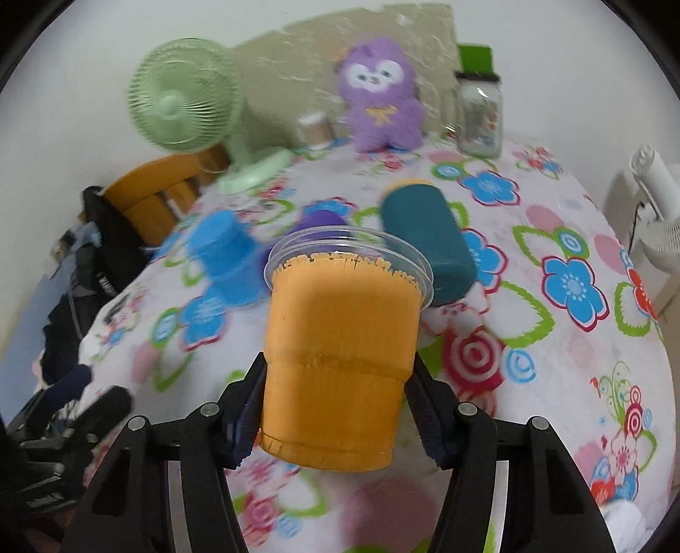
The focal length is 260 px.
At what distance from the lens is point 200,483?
0.141 ft

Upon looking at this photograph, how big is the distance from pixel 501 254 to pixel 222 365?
27.6 cm

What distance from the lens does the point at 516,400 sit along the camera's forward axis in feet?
0.441

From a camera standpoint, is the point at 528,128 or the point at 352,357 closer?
the point at 352,357

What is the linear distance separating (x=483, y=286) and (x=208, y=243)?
0.231 m

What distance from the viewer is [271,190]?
1.327 ft

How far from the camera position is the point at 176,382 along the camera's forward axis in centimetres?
21.2

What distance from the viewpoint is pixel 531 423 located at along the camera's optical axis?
61mm

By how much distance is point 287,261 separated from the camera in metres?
0.093

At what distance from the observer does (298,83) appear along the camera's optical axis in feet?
1.317

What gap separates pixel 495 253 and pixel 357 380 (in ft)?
0.677

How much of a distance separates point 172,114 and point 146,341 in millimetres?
335

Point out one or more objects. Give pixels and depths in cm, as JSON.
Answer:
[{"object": "teal cup", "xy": [427, 242], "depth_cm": 17.3}, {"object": "blue cup", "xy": [225, 255], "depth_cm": 20.5}, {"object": "orange cup", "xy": [340, 362], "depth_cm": 7.9}]

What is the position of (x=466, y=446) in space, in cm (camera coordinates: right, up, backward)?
(3.5, -4.3, -5.6)

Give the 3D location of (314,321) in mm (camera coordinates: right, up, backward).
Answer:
(-7, -9, -82)

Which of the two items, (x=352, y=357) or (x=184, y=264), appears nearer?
(x=352, y=357)

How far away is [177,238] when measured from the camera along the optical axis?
40.3 cm

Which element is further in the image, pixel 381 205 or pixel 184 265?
pixel 184 265
